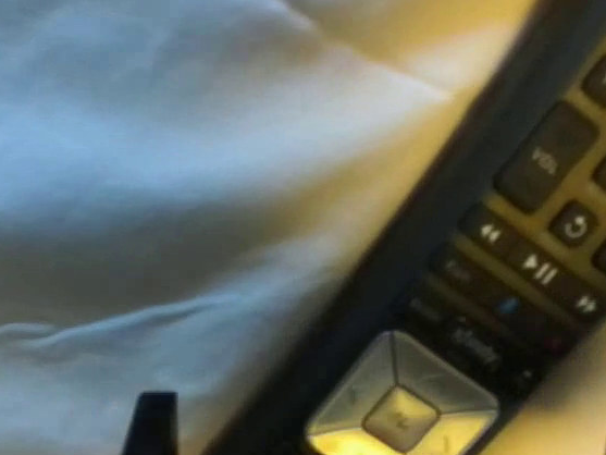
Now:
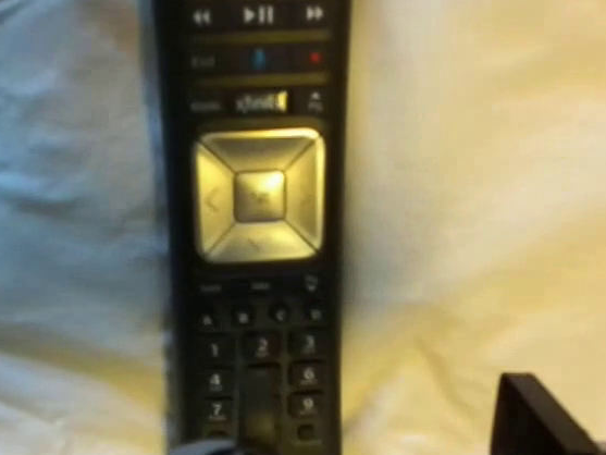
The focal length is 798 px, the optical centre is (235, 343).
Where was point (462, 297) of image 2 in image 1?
out of view
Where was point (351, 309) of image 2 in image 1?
out of view
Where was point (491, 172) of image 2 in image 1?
out of view
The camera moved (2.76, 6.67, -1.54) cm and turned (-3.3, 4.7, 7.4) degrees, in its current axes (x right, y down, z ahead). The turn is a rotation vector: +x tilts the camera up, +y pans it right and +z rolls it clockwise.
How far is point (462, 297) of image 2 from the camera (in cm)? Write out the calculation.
In image 1: out of view, so can't triangulate
Estimated depth: about 23.7 cm
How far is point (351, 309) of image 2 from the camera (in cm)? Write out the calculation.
In image 1: out of view, so can't triangulate
Estimated depth: about 23.5 cm
